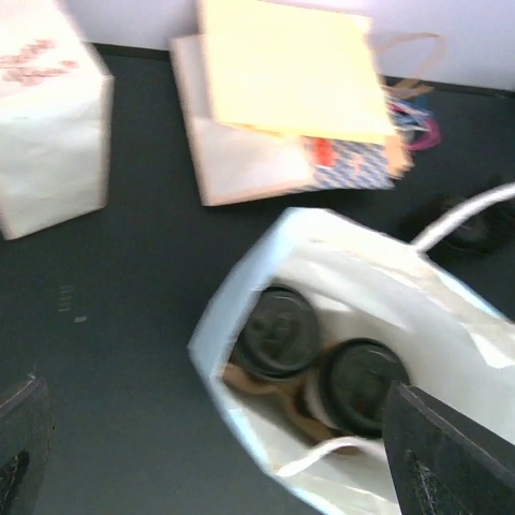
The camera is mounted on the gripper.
**With the camera held level facing north, which way from centre lies the bag at pixel (371, 284), west or east? Return JSON.**
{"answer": "east"}

**To tow the bag at pixel (371, 284) closer to the centre of the photo, which side of it should the rope be tied to, right or left? Return JSON.**
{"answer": "left"}

